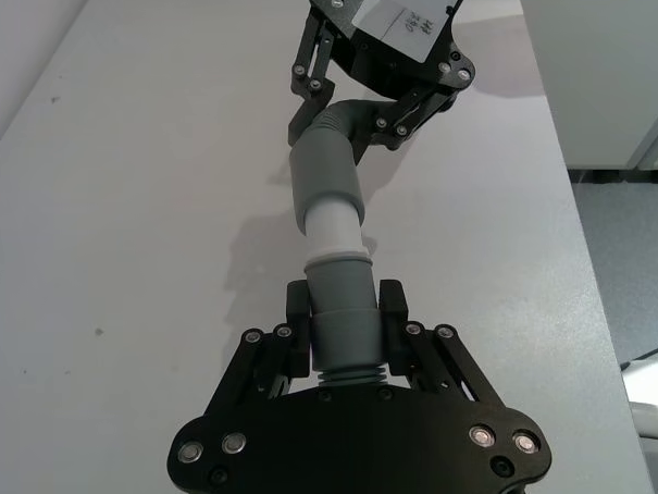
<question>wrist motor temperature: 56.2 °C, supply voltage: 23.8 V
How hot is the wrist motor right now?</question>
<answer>56.2 °C</answer>
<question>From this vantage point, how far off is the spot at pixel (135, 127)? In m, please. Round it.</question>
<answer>0.38 m.</answer>
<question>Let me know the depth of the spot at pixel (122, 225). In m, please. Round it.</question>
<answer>0.31 m.</answer>
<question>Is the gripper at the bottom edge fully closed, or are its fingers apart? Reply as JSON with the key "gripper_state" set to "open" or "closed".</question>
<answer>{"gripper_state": "open"}</answer>
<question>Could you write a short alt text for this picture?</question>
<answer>Two black robot grippers hold opposite ends of a grey and white tubular part above a pale tabletop.</answer>
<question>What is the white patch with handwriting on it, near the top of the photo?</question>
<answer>A paper label or sticker</answer>
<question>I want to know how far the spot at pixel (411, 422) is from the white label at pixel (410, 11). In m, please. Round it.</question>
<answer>0.19 m.</answer>
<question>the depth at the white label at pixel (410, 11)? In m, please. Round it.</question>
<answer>0.21 m.</answer>
